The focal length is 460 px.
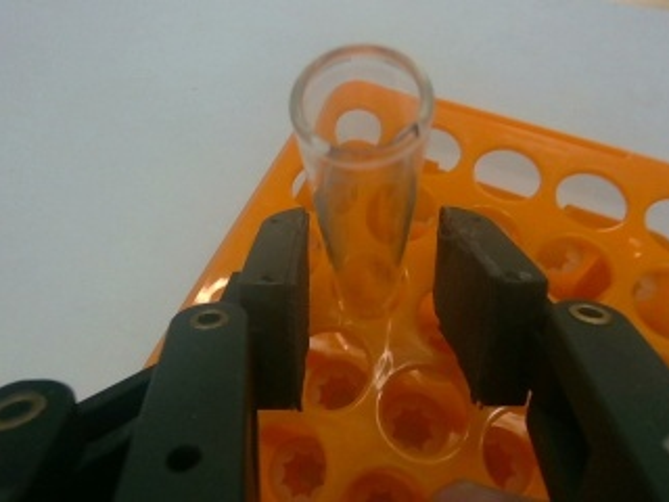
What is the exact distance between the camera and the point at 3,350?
0.16m

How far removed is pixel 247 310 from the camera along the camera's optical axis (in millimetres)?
73

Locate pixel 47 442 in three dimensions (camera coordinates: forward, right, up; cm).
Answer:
(5.1, -3.2, -2.1)

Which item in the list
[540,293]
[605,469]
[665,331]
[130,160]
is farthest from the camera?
[130,160]

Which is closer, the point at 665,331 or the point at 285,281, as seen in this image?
the point at 285,281

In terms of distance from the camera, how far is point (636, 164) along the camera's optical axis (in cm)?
12.3

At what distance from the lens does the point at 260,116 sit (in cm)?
20.4

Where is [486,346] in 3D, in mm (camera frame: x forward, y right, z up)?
(77, 26, -16)

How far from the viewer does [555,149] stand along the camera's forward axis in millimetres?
127

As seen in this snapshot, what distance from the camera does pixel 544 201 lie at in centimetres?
12.0

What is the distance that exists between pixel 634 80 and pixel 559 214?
130 mm

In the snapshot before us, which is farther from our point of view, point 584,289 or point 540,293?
point 584,289

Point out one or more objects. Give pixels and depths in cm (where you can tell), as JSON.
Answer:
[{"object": "clear test tube", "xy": [358, 157]}, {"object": "orange rack", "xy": [630, 210], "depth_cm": 11.7}]

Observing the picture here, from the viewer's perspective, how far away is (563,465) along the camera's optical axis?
0.209 feet

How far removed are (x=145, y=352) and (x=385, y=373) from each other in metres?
0.10

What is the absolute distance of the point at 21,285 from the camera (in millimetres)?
172

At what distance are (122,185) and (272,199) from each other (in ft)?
0.32

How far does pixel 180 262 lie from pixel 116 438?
11.7 centimetres
